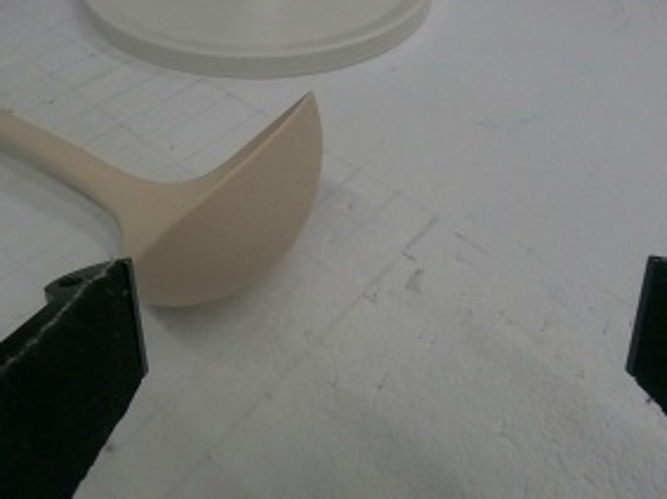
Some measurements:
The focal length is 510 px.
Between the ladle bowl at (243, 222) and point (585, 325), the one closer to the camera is the ladle bowl at (243, 222).
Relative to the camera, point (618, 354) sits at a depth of 6.4 in.
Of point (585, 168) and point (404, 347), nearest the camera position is point (404, 347).
